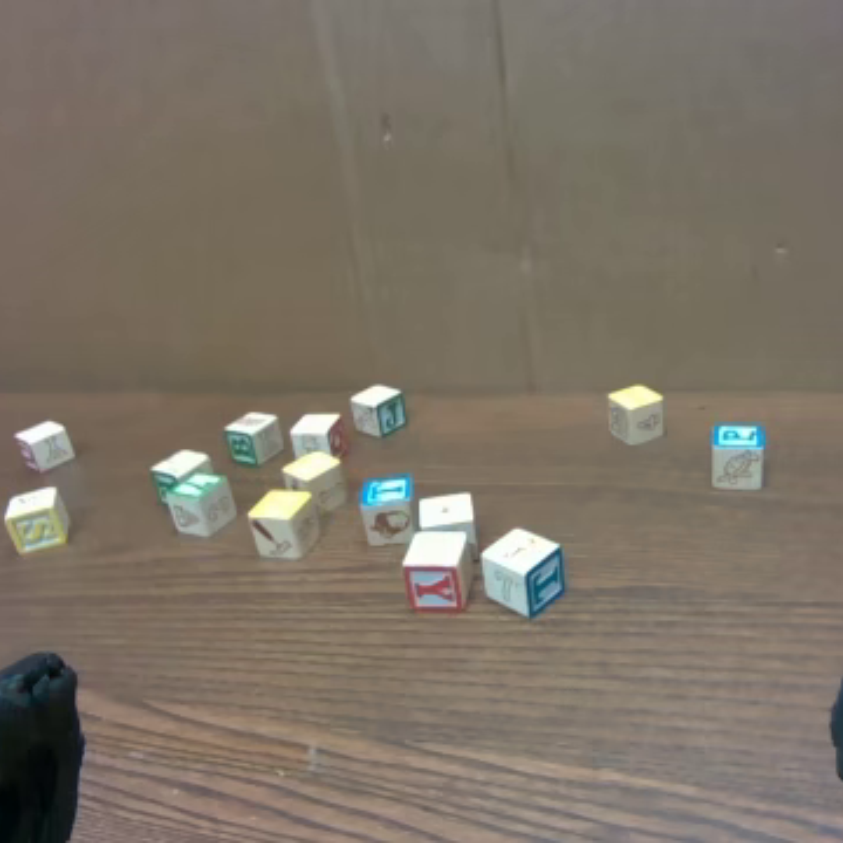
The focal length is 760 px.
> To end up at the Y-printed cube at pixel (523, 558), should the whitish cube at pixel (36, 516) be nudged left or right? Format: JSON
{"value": "right"}
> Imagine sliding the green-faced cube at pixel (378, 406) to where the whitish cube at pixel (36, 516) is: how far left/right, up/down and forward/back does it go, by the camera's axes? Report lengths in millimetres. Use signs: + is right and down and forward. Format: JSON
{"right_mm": -217, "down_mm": 75, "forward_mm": -93}
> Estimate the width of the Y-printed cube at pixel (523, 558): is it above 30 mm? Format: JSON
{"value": true}
